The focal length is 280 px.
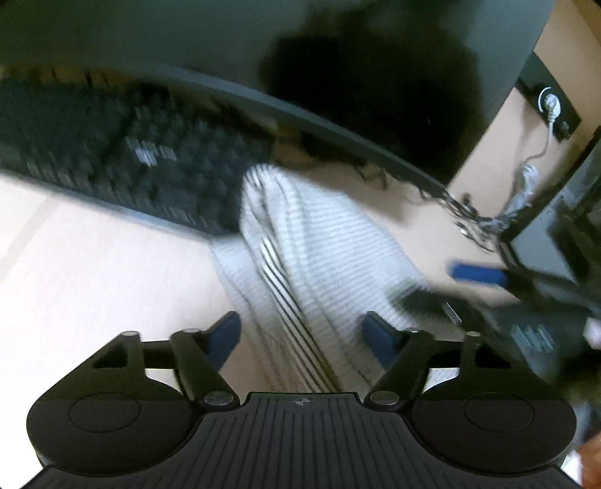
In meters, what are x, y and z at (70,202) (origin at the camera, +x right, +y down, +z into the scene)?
(-0.219, -0.044, 0.199)

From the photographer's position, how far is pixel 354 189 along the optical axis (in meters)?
0.402

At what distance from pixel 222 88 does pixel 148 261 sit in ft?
0.550

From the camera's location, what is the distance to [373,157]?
26.3 cm

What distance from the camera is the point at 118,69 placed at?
0.194 metres

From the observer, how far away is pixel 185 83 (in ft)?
0.712

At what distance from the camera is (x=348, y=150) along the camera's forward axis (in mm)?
262

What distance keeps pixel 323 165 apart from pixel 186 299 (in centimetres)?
29.1

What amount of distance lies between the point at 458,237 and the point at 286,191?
41.7 cm

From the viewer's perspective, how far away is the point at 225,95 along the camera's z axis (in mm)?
228

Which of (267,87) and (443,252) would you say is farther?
(443,252)

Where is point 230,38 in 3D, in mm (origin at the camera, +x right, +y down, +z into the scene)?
(-61, -184, 189)

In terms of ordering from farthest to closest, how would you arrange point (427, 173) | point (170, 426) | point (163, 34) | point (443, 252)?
1. point (443, 252)
2. point (427, 173)
3. point (163, 34)
4. point (170, 426)

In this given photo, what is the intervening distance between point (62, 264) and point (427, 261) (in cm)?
42.1

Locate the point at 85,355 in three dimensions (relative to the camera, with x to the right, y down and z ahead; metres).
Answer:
(-0.145, 0.071, 0.139)

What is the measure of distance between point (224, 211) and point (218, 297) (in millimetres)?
71

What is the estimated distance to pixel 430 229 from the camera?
43.2 centimetres

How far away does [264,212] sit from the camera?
0.177m

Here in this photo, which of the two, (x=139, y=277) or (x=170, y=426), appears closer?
(x=170, y=426)

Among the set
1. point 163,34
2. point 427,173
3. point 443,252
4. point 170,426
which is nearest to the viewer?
point 170,426

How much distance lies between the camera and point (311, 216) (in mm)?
182

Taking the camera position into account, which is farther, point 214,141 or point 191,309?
point 214,141

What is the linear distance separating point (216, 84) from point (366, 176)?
292 mm
